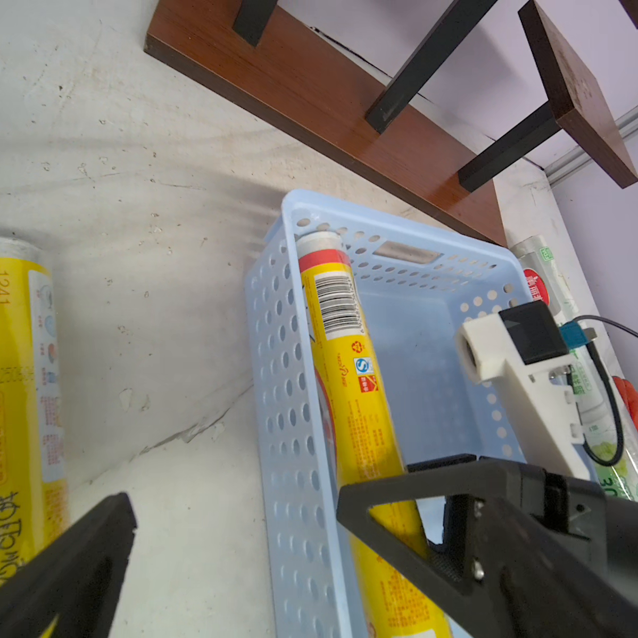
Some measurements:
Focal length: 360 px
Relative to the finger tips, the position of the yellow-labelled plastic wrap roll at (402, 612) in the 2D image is lower.
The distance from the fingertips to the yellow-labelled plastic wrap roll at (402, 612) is 0.099 metres.
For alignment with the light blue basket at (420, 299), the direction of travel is right.
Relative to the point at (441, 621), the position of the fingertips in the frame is higher.
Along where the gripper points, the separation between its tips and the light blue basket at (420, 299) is 0.270 metres.
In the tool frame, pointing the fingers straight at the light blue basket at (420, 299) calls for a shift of 0.111 metres right and 0.064 metres down.
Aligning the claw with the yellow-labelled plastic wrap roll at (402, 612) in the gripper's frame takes 0.039 metres right and 0.089 metres down.
